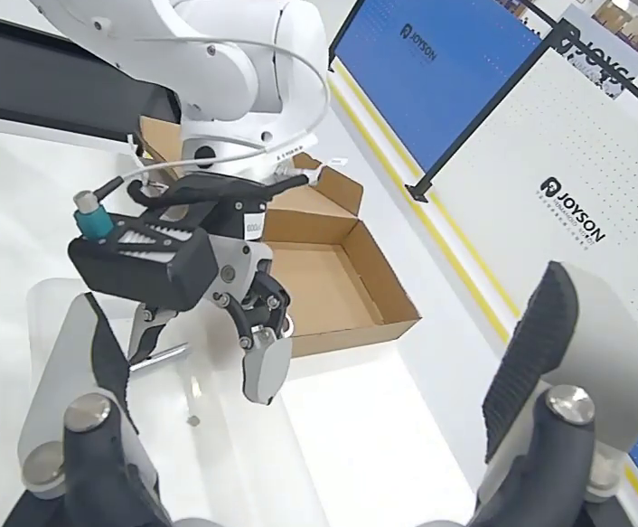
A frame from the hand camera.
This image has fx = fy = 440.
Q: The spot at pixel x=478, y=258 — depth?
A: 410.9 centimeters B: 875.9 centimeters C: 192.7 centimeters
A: C
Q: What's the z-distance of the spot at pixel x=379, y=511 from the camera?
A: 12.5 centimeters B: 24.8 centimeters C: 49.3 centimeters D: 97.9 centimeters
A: C
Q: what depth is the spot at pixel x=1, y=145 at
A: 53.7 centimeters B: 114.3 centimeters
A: A
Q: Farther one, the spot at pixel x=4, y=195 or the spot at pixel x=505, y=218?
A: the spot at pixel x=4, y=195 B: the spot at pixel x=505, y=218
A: B
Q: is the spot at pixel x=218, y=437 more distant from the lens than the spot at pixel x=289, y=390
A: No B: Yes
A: A
